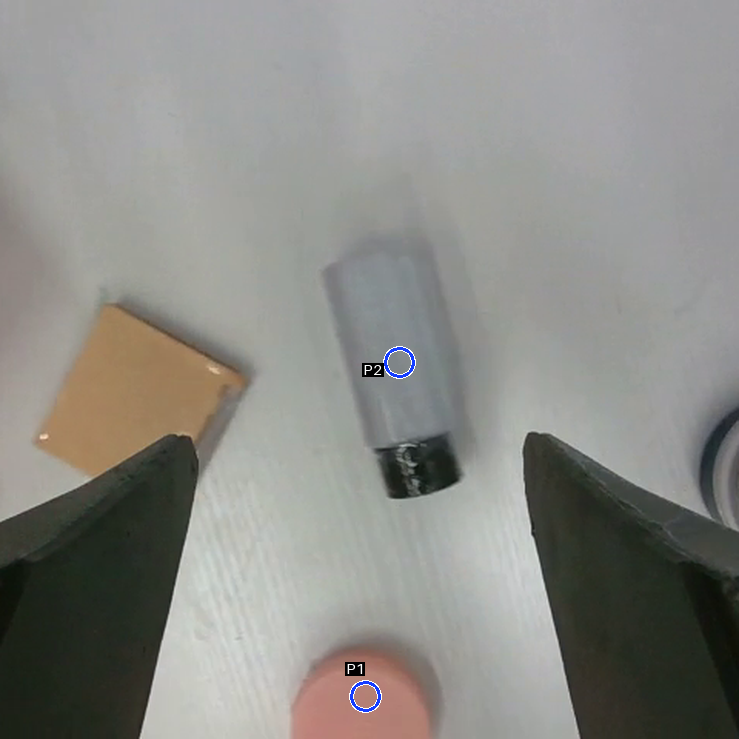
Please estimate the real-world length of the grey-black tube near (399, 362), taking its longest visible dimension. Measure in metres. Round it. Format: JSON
{"estimate_m": 0.10}
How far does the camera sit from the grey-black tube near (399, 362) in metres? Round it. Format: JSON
{"estimate_m": 0.24}
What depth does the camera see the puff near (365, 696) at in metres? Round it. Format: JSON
{"estimate_m": 0.26}
